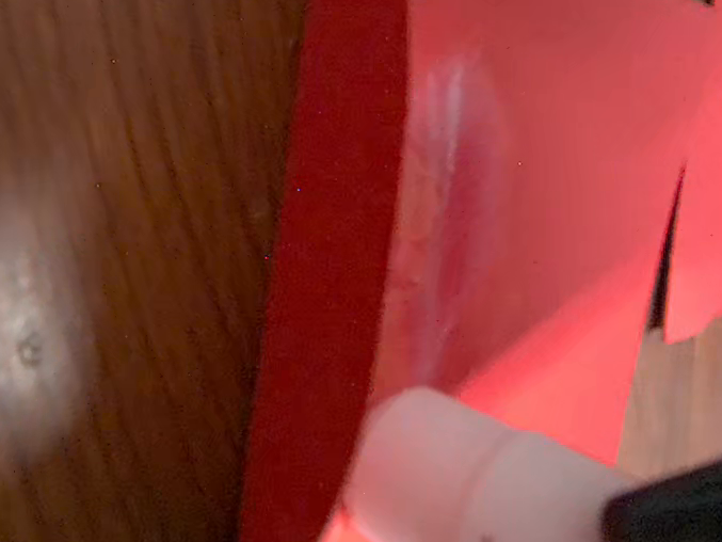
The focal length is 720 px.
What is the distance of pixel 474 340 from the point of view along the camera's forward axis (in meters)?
0.122

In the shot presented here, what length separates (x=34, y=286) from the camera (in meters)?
0.071

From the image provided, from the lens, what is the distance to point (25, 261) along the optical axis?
6.9cm

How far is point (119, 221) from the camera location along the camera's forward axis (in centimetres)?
7.6

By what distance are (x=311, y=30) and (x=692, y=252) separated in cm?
12.5

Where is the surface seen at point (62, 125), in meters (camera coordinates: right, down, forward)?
(-0.030, -0.014, 0.068)

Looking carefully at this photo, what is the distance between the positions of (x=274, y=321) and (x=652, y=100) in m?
0.094

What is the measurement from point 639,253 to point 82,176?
0.398 ft

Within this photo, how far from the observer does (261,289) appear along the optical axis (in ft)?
0.305

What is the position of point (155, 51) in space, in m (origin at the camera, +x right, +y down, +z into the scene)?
(-0.022, -0.022, 0.073)

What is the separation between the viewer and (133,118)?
2.90 inches

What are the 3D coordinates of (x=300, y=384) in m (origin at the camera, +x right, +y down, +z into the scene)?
(-0.008, 0.013, 0.091)

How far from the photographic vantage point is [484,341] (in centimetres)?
12.4

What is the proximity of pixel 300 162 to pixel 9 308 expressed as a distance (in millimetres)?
38

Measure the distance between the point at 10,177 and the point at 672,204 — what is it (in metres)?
0.143

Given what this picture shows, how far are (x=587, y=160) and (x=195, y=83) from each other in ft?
0.268

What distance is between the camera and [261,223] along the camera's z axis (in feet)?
0.296

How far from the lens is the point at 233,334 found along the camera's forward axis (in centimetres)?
9.2
